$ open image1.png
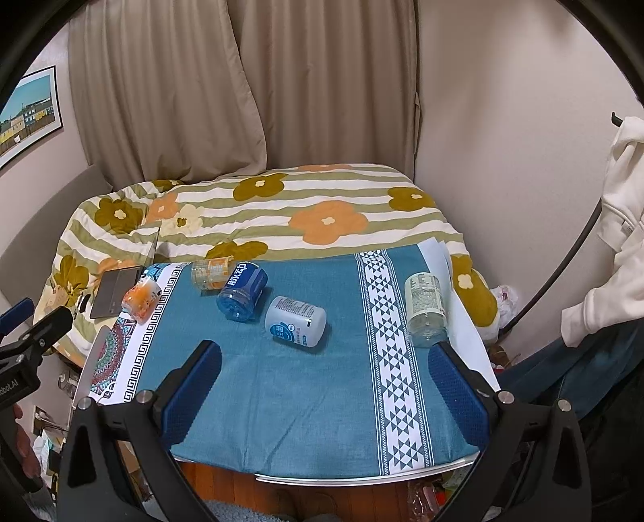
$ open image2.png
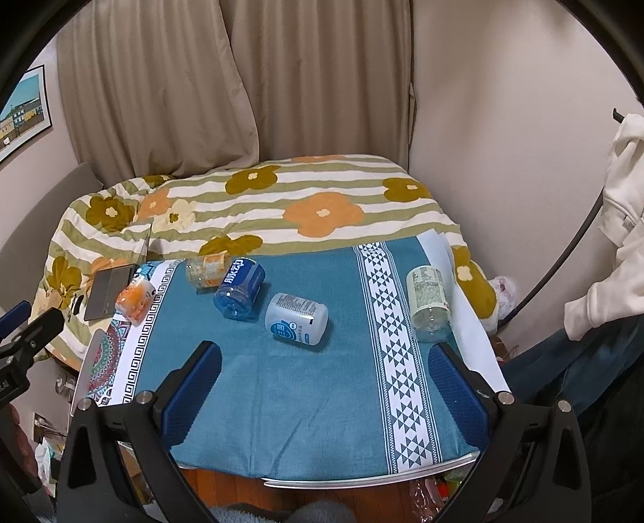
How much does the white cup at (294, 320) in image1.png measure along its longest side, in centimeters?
8.7
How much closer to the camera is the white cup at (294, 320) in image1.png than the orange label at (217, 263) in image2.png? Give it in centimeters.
6.8
